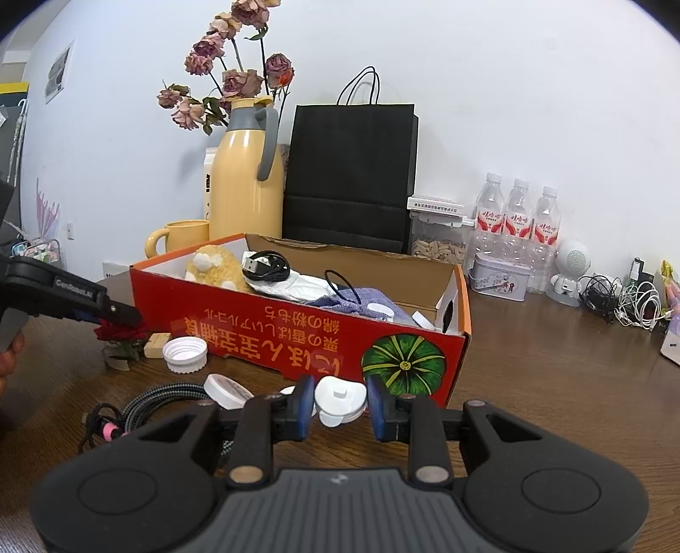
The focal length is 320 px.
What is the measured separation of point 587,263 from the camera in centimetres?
49.8

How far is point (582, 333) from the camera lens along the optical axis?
15.57 inches

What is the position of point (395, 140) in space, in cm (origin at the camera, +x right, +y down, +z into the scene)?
(9.9, -30.1, 51.1)

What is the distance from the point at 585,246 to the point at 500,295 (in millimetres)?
285

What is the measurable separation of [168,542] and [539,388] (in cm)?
32.1

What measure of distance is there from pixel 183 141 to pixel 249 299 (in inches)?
33.25

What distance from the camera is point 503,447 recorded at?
0.203 ft

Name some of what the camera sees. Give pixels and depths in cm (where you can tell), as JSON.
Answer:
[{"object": "rose", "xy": [116, 334], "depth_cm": 23.7}, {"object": "white lid", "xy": [340, 397]}, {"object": "black cable", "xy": [266, 265]}, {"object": "black paper bag", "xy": [350, 174], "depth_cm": 56.8}, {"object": "box", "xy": [297, 332], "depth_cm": 23.2}, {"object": "small wooden block", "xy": [155, 343], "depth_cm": 26.0}]

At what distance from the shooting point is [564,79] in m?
0.426

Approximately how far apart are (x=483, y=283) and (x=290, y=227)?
0.397 meters

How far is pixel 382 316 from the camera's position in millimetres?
277

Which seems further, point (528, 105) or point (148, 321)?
point (528, 105)

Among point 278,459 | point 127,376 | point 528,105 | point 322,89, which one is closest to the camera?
point 278,459

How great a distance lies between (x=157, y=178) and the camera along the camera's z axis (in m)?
0.854

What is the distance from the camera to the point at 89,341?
0.265m

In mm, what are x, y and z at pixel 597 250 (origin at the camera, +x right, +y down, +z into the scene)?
(580, -127, 532)

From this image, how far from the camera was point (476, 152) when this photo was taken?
568 mm

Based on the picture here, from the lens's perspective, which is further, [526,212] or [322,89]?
[322,89]
